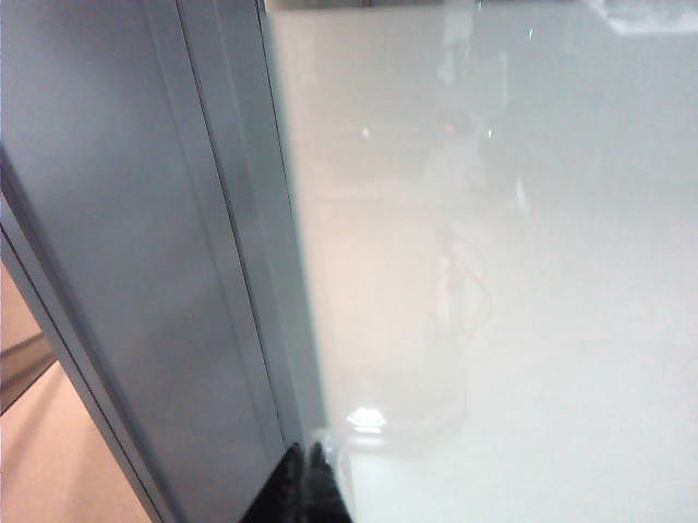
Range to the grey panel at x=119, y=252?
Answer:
Depth: 19 in.
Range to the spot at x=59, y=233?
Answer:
Depth: 19 in.
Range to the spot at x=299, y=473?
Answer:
Depth: 4 in.
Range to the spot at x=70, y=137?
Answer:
Depth: 16 in.
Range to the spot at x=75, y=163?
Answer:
Depth: 17 in.
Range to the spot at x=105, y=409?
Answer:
Depth: 25 in.
